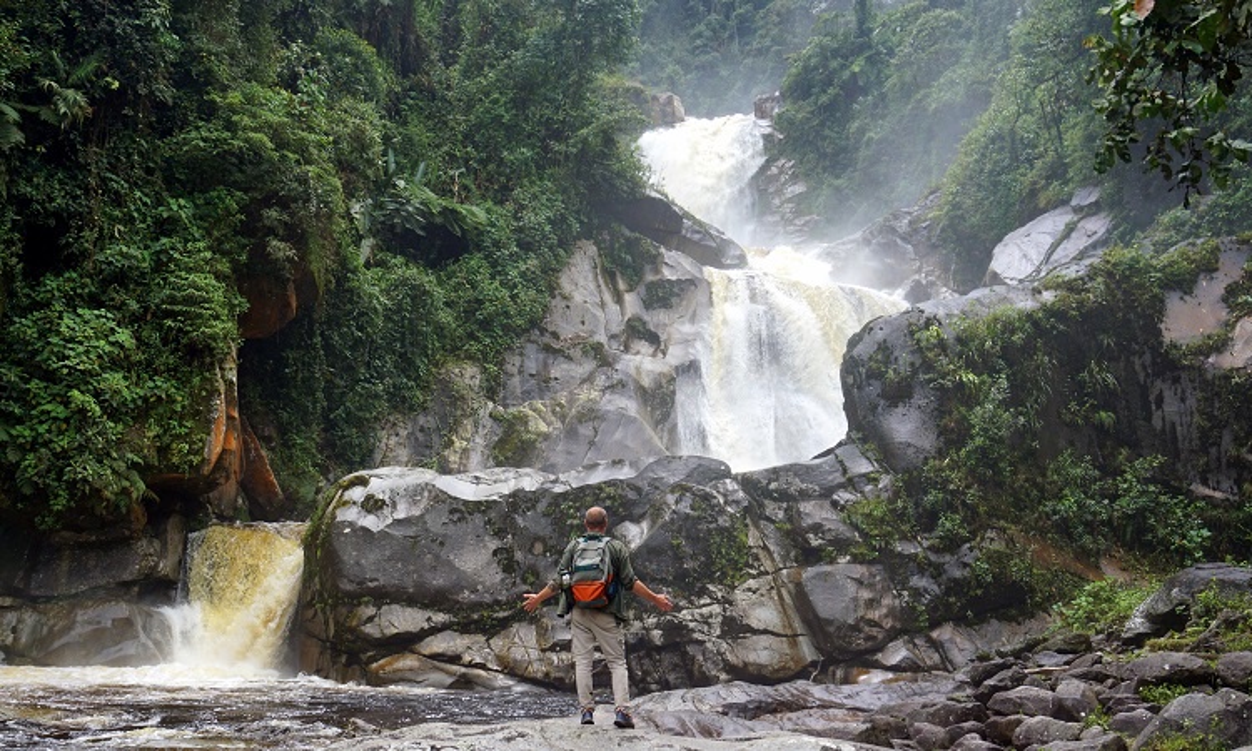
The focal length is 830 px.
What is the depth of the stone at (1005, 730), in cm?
647.7
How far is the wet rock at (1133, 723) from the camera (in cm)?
575.8
